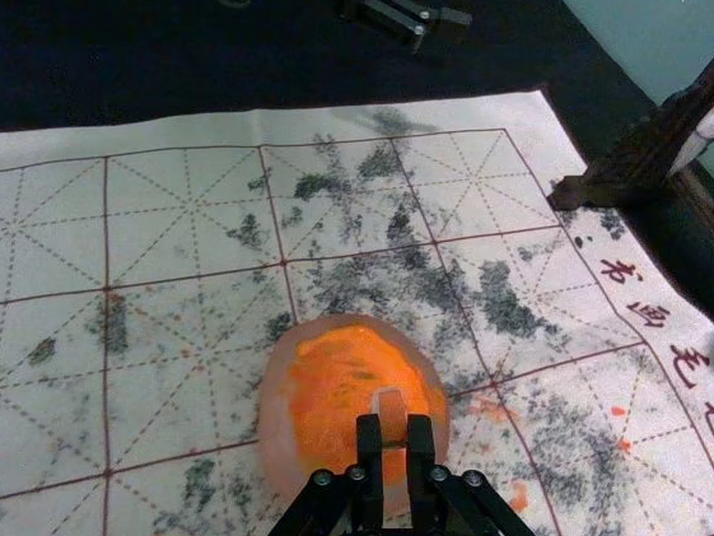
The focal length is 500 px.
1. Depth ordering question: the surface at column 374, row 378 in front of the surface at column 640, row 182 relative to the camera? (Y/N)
Y.
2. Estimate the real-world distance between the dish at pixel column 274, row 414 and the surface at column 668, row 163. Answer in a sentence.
A string stretched from the dish at pixel column 274, row 414 to the surface at column 668, row 163 would measure 10.9 in.
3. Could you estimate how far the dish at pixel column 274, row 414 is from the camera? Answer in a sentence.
The dish at pixel column 274, row 414 appears at a camera distance of 9.4 in.
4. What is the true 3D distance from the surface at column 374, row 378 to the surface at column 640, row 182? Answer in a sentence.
The surface at column 374, row 378 and the surface at column 640, row 182 are 9.3 in apart.
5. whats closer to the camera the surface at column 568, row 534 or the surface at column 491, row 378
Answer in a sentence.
In the comparison between the surface at column 568, row 534 and the surface at column 491, row 378, the closer to the camera is the surface at column 568, row 534.
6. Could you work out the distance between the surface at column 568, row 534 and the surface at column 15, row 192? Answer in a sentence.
Taking depth into account, the surface at column 568, row 534 and the surface at column 15, row 192 are 14.1 in apart.
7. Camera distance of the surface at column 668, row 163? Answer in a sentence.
The camera is separated from the surface at column 668, row 163 by 11.9 in.
